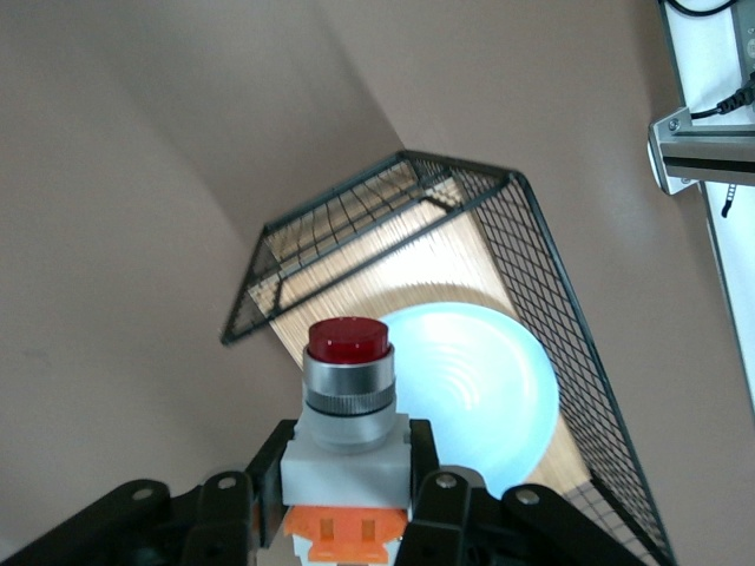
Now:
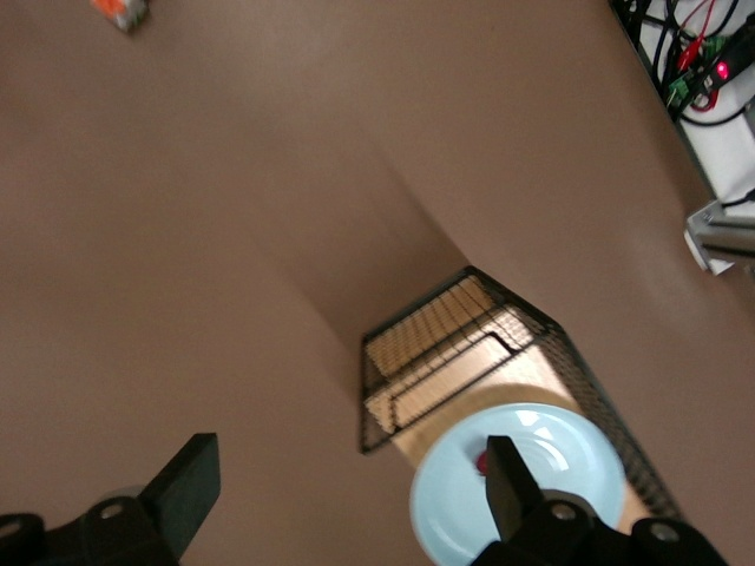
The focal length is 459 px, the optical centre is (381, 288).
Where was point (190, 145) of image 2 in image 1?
out of view
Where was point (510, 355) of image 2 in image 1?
[448, 214]
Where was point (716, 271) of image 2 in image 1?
[672, 191]
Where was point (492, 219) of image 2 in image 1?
[436, 95]
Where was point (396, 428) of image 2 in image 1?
[277, 312]
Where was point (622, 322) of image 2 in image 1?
[566, 239]
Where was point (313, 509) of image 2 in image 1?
[193, 434]
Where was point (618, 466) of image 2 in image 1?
[554, 389]
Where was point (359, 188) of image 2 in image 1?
[270, 26]
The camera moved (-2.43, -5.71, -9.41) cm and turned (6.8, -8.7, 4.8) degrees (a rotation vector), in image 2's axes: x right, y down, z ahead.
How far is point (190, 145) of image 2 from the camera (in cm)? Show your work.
Match in image 1: out of view, so can't triangulate
Depth by eye ≈ 50.3 cm
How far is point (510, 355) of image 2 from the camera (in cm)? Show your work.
Match in image 1: (448, 214)
Lens distortion: small
Without the rotation = (448, 214) rotated by (-6.8, 8.7, -4.8) degrees = (516, 259)
Shift in y = 259 - 355 = -96 px
Pixels from centre = 259 - 288 = -29 px
Depth = (focal length · move down - pixels from centre · move ahead) / shift = (459 · (-5.71) - (-29) · (-9.41)) / (-96) = (-2620.89 - 272.89) / (-96) = -2893.78 / (-96) = 30.1 cm
